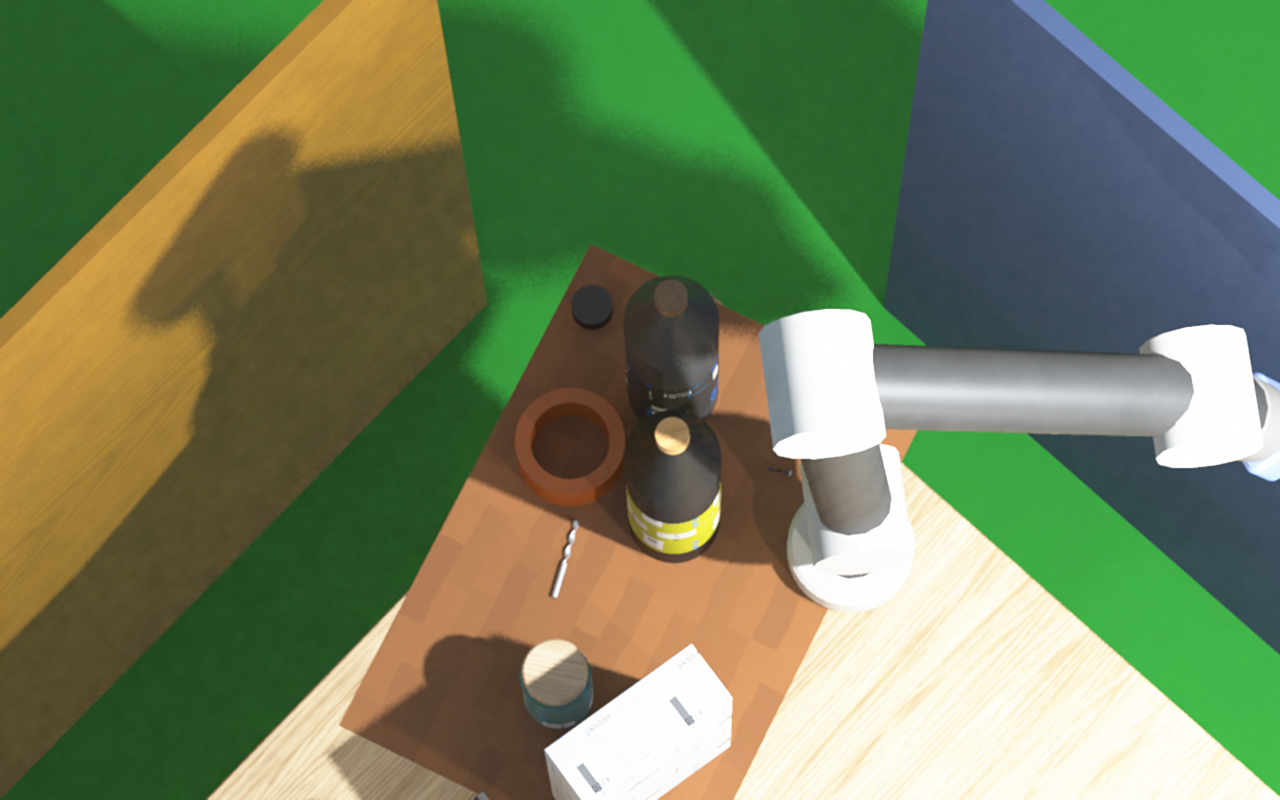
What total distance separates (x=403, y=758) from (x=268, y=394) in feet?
2.290

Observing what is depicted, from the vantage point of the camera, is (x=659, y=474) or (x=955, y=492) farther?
(x=955, y=492)

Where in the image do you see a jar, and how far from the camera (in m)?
(556, 684), 3.866 m

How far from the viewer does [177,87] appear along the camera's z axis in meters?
5.085

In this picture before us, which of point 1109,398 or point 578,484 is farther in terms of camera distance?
point 578,484

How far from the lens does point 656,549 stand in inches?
156.38

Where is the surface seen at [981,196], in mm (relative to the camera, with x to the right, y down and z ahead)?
(356, -212, 4375)

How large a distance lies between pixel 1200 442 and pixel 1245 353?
0.095 meters

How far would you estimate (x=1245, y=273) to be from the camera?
395.0 cm

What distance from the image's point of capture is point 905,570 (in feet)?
13.038

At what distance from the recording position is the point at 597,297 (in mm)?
4064

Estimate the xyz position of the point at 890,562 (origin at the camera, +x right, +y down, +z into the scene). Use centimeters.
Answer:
(23.0, 14.9, 385.8)

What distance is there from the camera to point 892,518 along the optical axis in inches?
150.34

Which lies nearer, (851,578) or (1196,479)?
(851,578)

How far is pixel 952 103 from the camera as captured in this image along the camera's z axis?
4.210 meters

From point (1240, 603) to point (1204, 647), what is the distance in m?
0.080

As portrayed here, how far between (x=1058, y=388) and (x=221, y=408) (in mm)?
1235

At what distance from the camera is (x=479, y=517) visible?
4.028 meters
